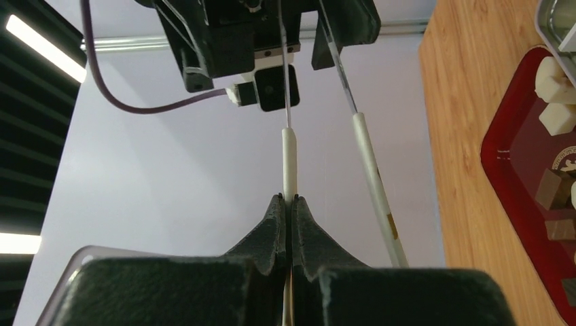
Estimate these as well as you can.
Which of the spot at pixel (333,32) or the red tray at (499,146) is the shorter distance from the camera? the spot at pixel (333,32)
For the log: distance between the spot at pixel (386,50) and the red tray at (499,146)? about 460 millimeters
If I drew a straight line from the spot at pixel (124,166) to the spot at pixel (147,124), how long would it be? about 116 millimeters
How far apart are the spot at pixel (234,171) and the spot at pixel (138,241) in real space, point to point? about 265 millimeters
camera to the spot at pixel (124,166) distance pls about 711 millimeters
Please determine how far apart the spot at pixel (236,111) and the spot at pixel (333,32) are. about 569 millimeters
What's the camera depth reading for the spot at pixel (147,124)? about 740 millimeters
